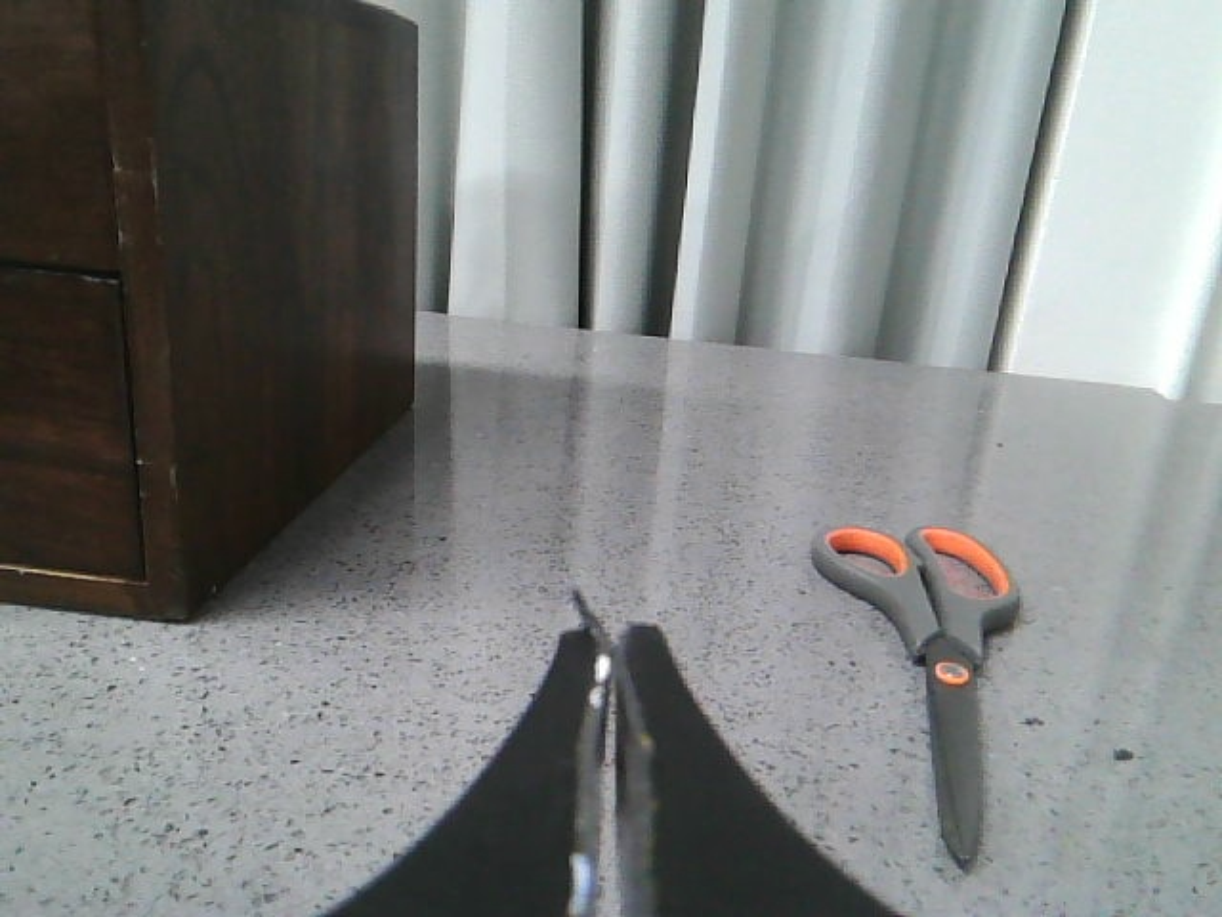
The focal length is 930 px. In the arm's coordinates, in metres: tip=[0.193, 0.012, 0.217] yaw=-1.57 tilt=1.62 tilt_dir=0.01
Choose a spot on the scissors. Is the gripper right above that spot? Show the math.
Scissors: at (949, 669)
Going straight down, the gripper lands: below the picture
Gap right in the picture ≈ 0.112 m
Gap up in the picture ≈ 0.168 m
Picture right, in the arm's axes = (cos(yaw), sin(yaw)) = (cos(-1.57), sin(-1.57)) = (0.001, -1.000)
Picture up, in the arm's axes = (-sin(yaw), cos(yaw)) = (1.000, 0.001)
Move = gap right * picture right + gap up * picture up = 0.112 * (0.001, -1.000) + 0.168 * (1.000, 0.001) = (0.168, -0.112) m
Target = tip + move = (0.193, 0.012) + (0.168, -0.112) = (0.361, -0.100) m
Distance to move = sqrt(0.168^2 + (-0.112)^2) = 0.202 m
Lined up (within 0.02 m)? 0.202 >= 0.02, so no
